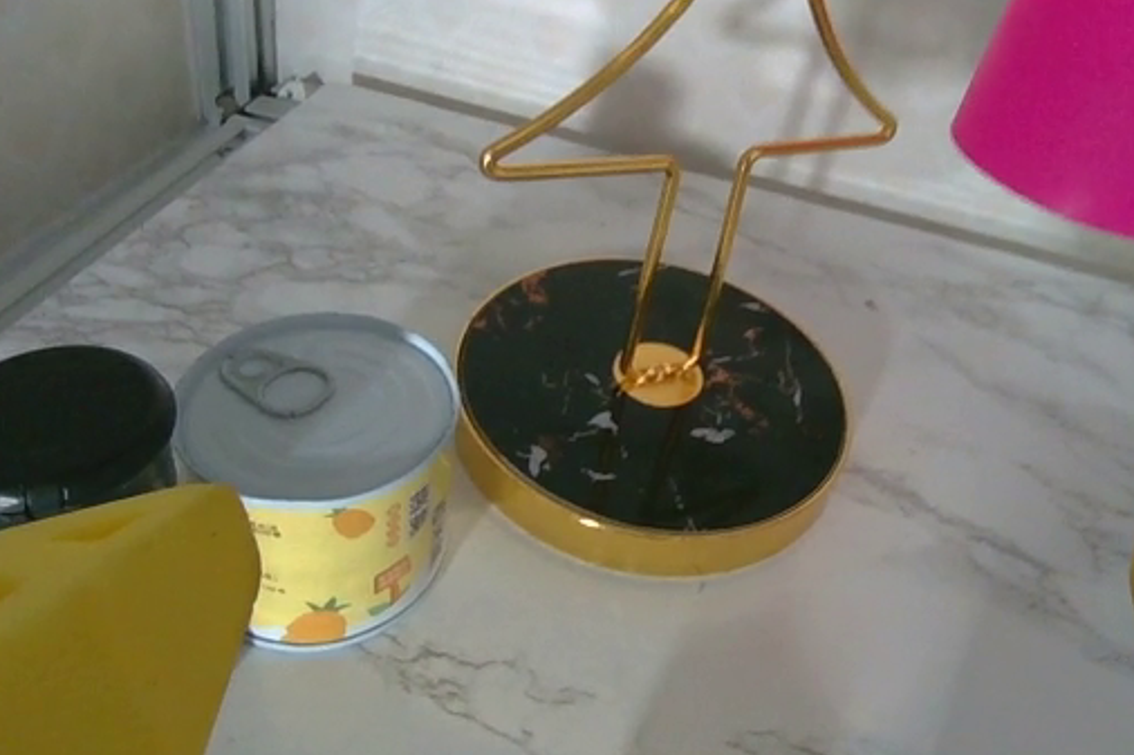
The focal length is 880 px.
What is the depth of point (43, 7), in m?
0.377
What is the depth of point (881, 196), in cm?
54.3
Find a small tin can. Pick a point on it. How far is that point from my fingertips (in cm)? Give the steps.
Where the fingertips would meet: at (693, 536), depth ≈ 9.5 cm
Small tin can: at (321, 413), depth ≈ 24.0 cm
Ahead = object depth - fingertip depth = 24.0 - 9.5 = 14.5 cm
Right of the fingertips ≈ -10.1 cm
Down from the fingertips ≈ 1.2 cm
Straight-line distance = sqrt(ahead^2 + right^2 + down^2) = sqrt(14.5^2 + (-10.1)^2 + 1.2^2) = 17.7 cm
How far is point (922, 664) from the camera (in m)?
0.284
